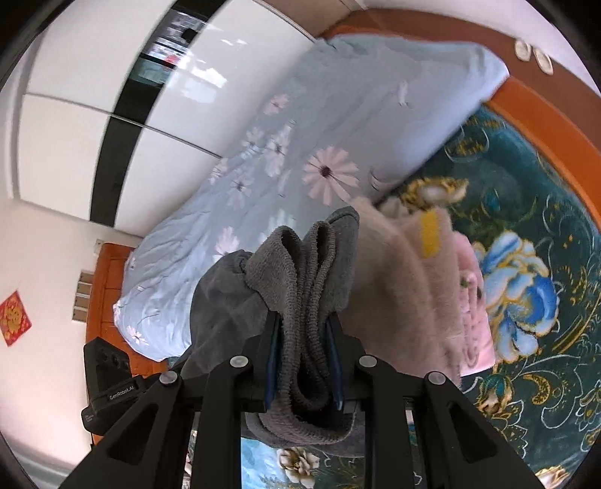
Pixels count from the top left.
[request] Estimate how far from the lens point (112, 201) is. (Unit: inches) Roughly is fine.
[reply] 56 in.
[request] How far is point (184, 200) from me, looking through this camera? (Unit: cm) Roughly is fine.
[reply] 160 cm.
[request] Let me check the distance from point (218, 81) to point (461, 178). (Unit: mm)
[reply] 1335 mm.
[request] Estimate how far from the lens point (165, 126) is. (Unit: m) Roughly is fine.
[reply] 1.10 m.
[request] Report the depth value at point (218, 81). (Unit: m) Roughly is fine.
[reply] 0.98 m.
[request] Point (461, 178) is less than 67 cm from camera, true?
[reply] Yes.
